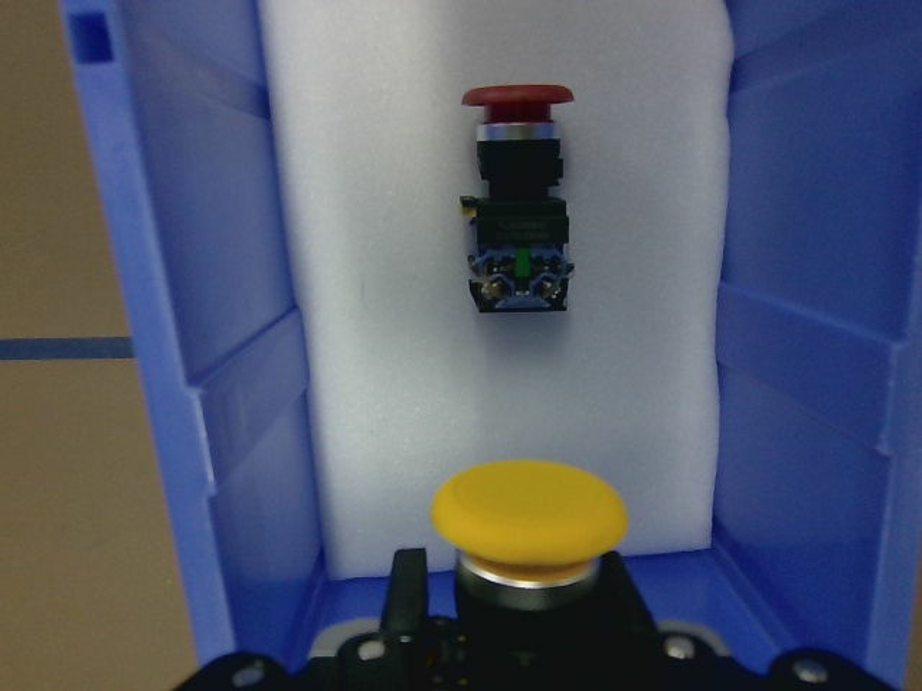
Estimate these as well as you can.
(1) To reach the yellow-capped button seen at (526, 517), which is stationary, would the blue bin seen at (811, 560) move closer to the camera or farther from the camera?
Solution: closer
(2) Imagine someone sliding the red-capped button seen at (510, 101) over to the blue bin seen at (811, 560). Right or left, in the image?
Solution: right
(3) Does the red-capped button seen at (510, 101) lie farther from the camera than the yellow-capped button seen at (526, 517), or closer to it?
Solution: farther
